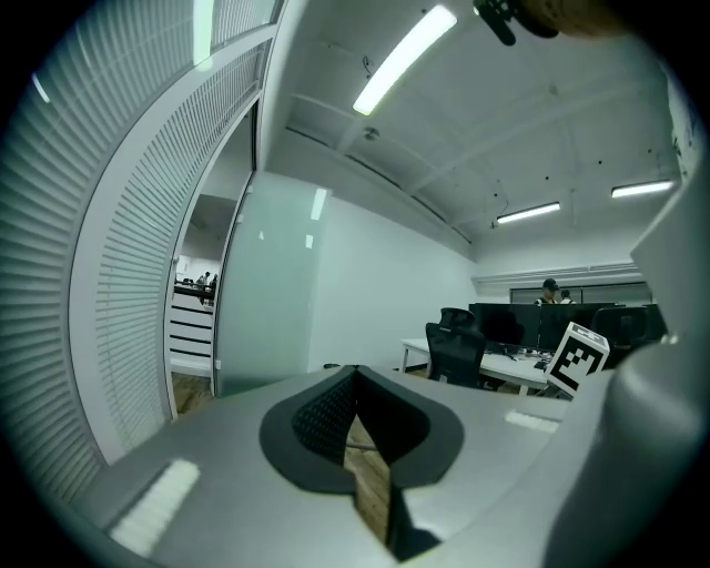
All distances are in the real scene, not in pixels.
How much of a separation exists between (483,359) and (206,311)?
2728 mm

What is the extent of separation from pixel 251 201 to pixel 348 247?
1.335 meters

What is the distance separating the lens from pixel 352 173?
2506 millimetres

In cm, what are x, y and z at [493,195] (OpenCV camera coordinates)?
(285.5, -181.2, 259.4)

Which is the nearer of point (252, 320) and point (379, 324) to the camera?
point (252, 320)

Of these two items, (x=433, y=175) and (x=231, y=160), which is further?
(x=433, y=175)

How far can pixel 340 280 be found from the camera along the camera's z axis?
7.080ft

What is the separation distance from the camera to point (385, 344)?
94.93 inches

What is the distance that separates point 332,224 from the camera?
7.157 feet

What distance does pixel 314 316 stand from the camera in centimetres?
195.1

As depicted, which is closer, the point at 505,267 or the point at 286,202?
the point at 286,202

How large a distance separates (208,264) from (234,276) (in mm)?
649

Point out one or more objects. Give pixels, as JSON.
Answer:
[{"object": "frosted glass panel", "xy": [266, 298]}]

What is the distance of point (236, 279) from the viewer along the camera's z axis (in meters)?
1.399

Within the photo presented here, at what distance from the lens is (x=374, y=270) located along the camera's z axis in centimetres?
243.4

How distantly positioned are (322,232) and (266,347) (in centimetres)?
137.8

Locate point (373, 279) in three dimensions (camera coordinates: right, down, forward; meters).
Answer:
(0.274, -0.066, 2.407)

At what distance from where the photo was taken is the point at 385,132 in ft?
5.753
